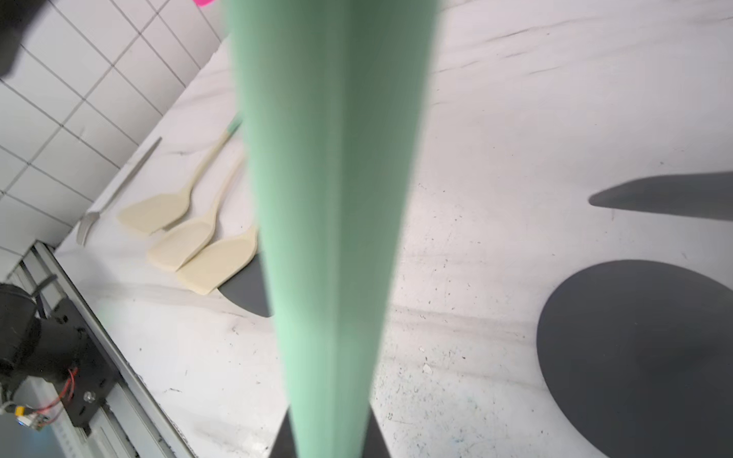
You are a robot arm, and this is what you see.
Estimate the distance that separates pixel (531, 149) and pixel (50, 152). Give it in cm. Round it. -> 77 cm
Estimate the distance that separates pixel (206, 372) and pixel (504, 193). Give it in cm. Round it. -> 36 cm
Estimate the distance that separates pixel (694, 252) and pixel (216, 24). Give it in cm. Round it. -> 88 cm
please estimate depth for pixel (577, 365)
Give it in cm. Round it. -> 27 cm
